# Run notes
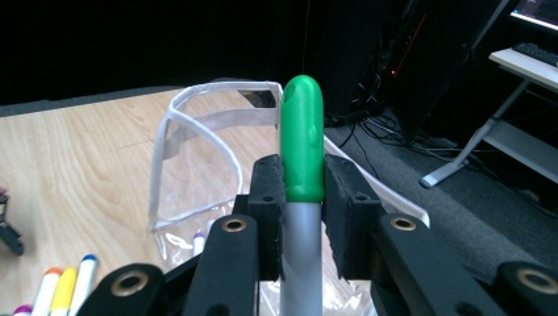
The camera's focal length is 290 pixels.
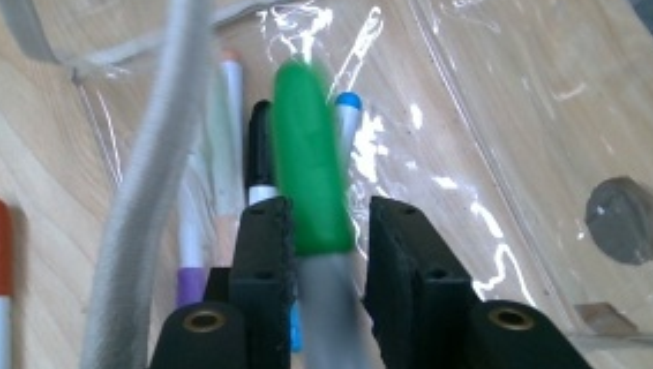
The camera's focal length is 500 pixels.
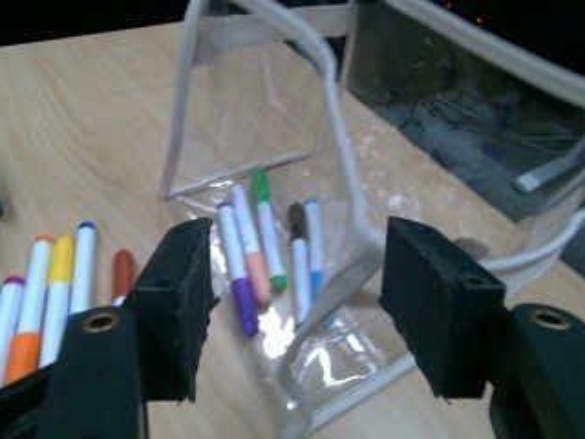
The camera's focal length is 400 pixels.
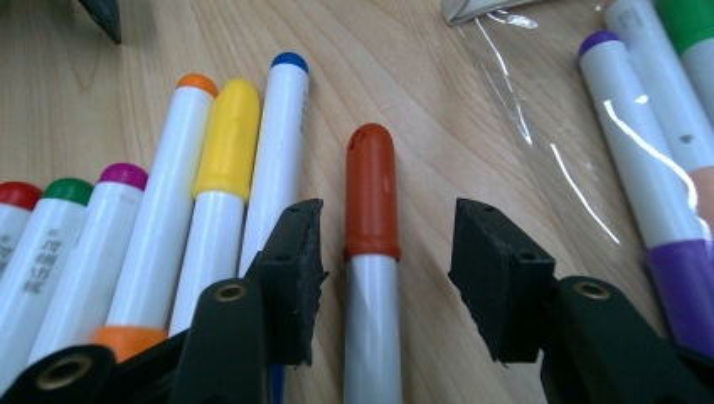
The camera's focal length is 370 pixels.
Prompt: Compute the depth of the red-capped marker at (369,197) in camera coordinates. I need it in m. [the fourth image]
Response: Roughly 0.110 m.

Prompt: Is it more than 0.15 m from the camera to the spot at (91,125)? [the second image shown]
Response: Yep.

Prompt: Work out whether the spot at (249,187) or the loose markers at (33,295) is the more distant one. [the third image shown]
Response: The spot at (249,187), by depth.

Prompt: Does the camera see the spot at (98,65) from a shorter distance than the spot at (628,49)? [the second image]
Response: Yep.

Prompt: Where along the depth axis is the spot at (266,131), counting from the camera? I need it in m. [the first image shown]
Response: Estimated at 0.618 m.

